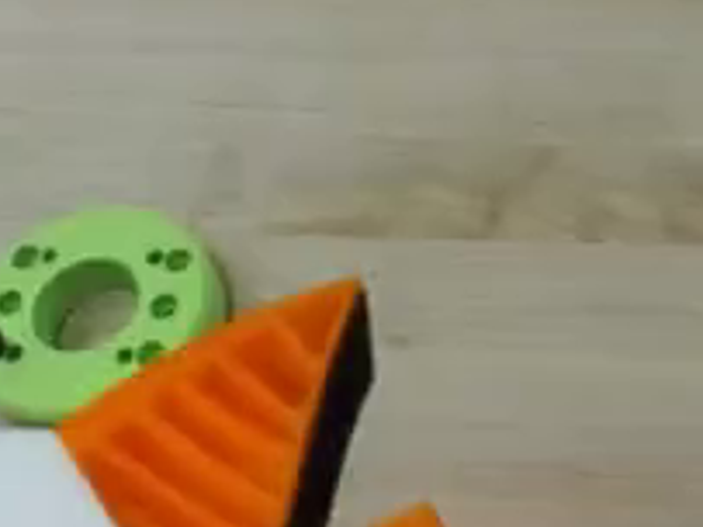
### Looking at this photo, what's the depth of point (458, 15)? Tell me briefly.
The distance from the camera to point (458, 15) is 54.5 cm.

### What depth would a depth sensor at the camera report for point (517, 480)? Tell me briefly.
Along the camera's viewing axis, point (517, 480) is 43.0 cm out.

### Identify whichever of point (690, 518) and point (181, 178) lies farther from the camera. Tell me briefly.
Measured from the camera, the farther of point (690, 518) and point (181, 178) is point (181, 178).

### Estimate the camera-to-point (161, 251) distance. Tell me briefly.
From the viewpoint of this photo, point (161, 251) is 48.9 cm away.

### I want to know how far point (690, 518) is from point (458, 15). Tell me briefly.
Straight-line distance, point (690, 518) to point (458, 15): 24.4 cm.

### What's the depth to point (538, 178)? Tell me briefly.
From the lens, point (538, 178) is about 49.2 cm away.

